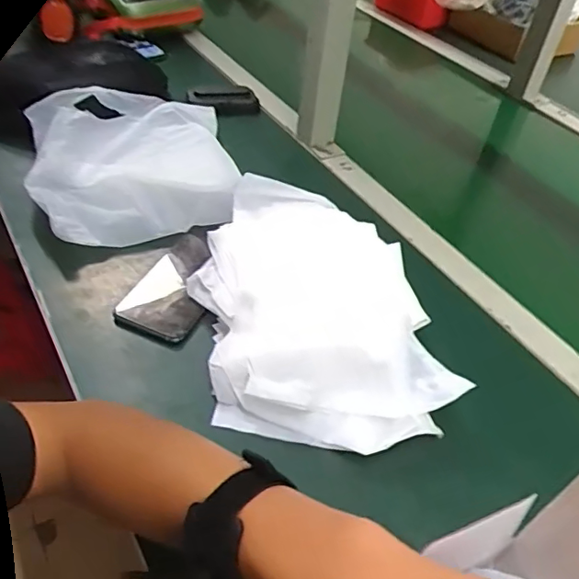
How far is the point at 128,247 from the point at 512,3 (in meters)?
0.993

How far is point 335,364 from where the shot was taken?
0.467m

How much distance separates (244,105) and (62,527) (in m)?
0.926

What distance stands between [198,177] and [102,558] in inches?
36.22

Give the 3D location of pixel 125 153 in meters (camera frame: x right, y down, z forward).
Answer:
(-0.206, -0.171, 0.701)

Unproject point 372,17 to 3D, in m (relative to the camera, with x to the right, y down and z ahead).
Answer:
(0.191, -0.622, 1.277)

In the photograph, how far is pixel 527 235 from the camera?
1.009 meters

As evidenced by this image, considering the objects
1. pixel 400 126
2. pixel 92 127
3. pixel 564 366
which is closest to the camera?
pixel 564 366

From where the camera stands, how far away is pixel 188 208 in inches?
25.00

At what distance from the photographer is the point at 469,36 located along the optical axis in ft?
4.128

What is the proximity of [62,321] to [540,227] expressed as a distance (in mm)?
812

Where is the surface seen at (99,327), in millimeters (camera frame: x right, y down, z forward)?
(-180, 36, 529)

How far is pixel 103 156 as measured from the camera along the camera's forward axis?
69.0cm

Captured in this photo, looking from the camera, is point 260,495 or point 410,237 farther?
point 410,237

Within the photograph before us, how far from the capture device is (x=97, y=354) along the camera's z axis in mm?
514

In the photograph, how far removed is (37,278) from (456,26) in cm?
108.4

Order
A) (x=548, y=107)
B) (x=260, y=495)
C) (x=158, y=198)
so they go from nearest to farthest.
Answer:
(x=260, y=495), (x=158, y=198), (x=548, y=107)

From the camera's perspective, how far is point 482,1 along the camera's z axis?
1159 millimetres

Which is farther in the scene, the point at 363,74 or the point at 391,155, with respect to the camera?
the point at 391,155

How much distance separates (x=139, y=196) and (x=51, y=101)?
0.192 m

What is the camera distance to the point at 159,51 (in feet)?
3.451

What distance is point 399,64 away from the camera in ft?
4.332
